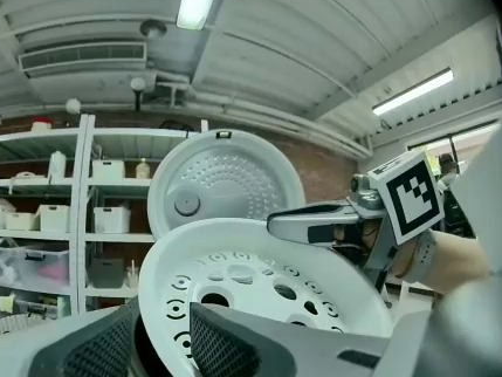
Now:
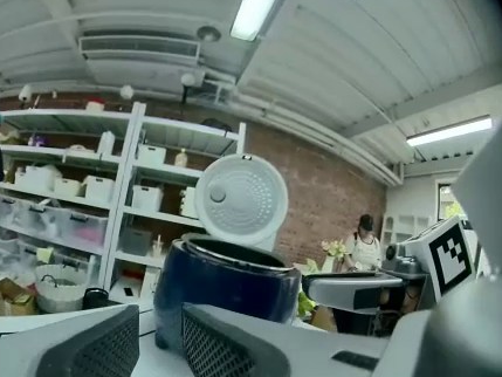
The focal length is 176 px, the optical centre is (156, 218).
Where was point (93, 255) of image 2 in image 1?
[60, 297]
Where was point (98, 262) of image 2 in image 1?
[68, 304]
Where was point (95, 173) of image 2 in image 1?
[47, 201]
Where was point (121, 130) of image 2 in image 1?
[72, 149]
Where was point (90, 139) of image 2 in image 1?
[41, 165]
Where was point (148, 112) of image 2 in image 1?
[98, 124]
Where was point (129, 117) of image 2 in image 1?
[77, 132]
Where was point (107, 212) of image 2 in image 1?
[66, 244]
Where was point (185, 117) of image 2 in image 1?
[141, 124]
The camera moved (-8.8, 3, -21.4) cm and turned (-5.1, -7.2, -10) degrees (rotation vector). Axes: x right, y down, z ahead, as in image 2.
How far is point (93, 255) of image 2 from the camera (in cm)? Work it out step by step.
Match in image 1: (60, 297)
Lens distortion: too large to triangulate
Estimated depth ≈ 155.2 cm
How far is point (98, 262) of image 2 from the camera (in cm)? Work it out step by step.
Match in image 1: (68, 304)
Lens distortion: too large to triangulate
Estimated depth ≈ 157.9 cm
